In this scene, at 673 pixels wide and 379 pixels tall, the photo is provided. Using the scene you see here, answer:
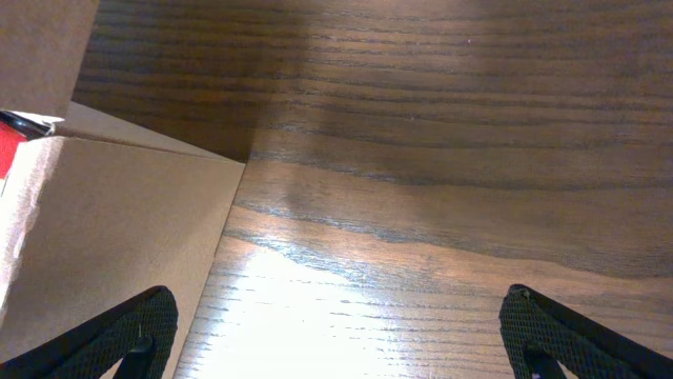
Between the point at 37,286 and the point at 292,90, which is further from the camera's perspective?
the point at 292,90

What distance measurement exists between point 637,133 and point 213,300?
20.0 centimetres

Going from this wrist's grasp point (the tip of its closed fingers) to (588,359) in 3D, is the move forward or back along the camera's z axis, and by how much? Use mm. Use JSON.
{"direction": "back", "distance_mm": 34}

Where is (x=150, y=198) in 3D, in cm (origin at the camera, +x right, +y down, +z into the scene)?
(-4.9, 0.3, 9.2)

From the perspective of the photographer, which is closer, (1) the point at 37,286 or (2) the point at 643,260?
(1) the point at 37,286

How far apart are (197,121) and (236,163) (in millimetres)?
33

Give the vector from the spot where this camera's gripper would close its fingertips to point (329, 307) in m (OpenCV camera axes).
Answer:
(-0.002, 0.020, 0.061)

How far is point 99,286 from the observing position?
83 mm

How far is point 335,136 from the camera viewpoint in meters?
0.153

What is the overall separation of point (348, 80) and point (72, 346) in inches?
5.13

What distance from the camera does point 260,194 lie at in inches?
6.20

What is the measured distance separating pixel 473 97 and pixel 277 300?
0.127m

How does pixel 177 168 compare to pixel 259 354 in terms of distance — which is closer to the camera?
pixel 177 168

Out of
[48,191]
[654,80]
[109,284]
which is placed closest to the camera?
[48,191]

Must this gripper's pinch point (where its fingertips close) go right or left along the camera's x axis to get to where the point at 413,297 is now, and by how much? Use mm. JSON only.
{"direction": "right", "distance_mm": 36}

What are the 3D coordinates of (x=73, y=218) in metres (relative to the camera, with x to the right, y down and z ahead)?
(-0.053, 0.006, 0.068)

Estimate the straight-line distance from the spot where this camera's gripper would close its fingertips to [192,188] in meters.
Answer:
0.061

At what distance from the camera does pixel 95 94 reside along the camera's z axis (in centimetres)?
16.4

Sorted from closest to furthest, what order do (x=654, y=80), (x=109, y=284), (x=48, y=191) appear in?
1. (x=48, y=191)
2. (x=109, y=284)
3. (x=654, y=80)

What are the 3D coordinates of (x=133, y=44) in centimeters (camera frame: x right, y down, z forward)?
(-9.6, -6.8, 16.1)

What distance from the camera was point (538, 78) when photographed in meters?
0.144

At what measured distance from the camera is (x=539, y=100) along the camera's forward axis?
0.145 m

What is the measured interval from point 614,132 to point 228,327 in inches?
7.54

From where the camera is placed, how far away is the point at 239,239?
15.9 cm

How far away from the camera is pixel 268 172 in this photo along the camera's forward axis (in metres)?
0.157

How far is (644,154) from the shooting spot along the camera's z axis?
0.464ft

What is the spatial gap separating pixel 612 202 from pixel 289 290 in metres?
0.145
